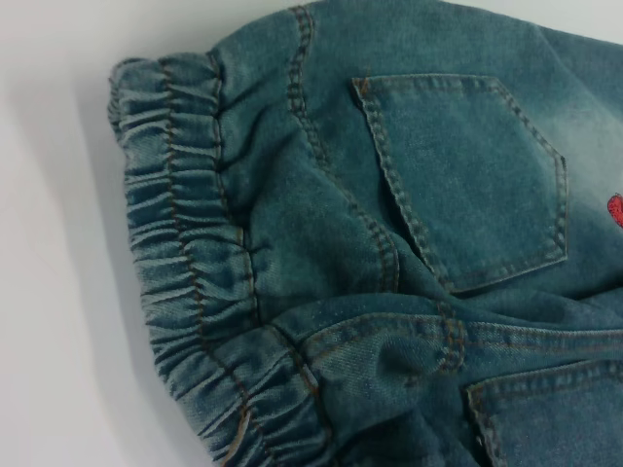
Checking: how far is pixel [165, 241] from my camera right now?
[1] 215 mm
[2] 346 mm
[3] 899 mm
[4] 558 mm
[1] 215 mm
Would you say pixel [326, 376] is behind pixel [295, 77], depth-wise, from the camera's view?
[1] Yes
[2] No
[2] No
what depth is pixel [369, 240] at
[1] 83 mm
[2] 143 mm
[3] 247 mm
[3] 247 mm
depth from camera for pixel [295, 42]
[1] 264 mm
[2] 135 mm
[1] 264 mm
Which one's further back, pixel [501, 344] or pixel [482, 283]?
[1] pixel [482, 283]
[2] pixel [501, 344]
[1] pixel [482, 283]
